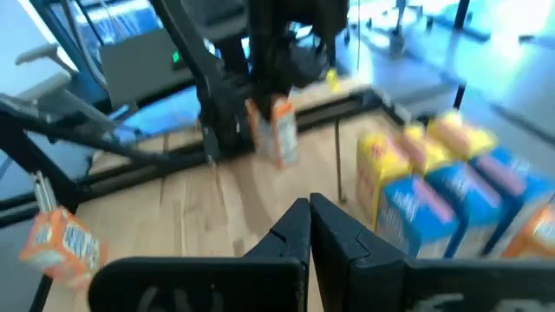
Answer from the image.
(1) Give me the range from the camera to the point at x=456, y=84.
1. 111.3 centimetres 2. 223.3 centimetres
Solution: 2.
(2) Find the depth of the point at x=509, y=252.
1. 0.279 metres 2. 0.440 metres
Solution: 1.
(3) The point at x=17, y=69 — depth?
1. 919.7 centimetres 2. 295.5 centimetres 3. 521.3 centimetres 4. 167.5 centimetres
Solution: 4.
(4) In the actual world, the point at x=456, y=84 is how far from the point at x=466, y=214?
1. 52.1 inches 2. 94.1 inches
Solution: 2.
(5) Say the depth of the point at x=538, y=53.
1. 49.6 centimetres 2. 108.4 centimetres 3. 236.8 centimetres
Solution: 3.
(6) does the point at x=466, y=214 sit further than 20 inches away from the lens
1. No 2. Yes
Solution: 1.
